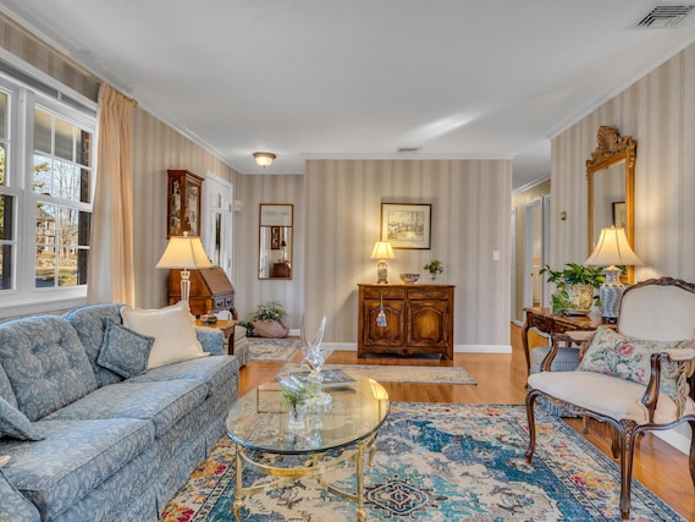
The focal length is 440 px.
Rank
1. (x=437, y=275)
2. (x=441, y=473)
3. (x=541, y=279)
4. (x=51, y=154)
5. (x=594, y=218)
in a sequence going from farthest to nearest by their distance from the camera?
(x=541, y=279), (x=437, y=275), (x=594, y=218), (x=51, y=154), (x=441, y=473)

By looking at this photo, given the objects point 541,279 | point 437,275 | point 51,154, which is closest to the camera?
point 51,154

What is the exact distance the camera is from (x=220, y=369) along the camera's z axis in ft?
9.03

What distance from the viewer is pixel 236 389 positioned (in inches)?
122

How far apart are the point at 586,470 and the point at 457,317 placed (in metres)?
3.21

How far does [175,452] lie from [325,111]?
3.09 meters

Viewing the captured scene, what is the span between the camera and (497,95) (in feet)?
12.0

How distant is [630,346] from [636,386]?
0.26 meters

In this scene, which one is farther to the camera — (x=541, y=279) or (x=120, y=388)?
(x=541, y=279)

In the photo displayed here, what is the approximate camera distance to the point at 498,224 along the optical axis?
18.2ft

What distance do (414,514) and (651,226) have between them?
251cm

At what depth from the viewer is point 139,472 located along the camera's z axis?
181cm

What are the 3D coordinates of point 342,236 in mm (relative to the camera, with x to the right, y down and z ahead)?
(-62, -313, 5629)

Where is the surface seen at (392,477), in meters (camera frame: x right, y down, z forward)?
(0.23, 1.12, 2.27)

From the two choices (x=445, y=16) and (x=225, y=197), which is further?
(x=225, y=197)

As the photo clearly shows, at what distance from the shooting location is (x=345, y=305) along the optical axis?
5633mm

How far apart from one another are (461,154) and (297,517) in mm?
4668

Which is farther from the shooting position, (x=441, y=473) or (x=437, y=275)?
(x=437, y=275)

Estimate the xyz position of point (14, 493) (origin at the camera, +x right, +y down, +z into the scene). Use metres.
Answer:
(-0.98, 0.68, 1.30)

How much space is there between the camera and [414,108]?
396 centimetres

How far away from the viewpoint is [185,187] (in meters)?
4.45

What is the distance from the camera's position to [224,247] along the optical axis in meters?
6.13

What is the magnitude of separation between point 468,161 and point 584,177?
1756mm
